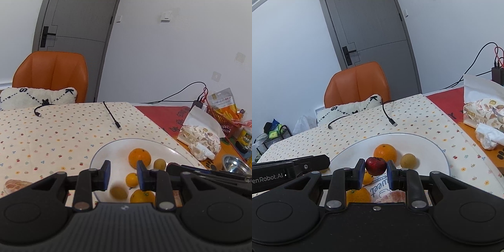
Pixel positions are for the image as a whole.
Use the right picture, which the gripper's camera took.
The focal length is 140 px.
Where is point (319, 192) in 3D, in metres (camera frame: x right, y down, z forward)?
(-0.036, 0.040, 0.076)

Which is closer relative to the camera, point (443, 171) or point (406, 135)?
point (443, 171)

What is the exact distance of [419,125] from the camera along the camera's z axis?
351 millimetres

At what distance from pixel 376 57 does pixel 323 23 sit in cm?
76.7

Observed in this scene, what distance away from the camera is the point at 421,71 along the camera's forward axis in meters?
1.572

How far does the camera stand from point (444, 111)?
0.383 meters

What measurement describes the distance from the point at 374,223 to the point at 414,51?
177.9cm

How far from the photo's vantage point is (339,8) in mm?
1210

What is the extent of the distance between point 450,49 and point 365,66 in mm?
645

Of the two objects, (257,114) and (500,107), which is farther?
(257,114)

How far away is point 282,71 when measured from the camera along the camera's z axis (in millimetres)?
1429

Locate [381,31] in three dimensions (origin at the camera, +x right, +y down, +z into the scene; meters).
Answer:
(0.045, -1.089, 1.416)

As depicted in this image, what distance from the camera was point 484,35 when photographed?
49.4 cm

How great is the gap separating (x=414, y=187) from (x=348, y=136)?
354 mm

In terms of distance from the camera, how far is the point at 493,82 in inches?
7.72

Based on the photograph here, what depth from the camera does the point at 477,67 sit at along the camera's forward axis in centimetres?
67.2

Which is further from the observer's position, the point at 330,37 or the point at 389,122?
the point at 330,37
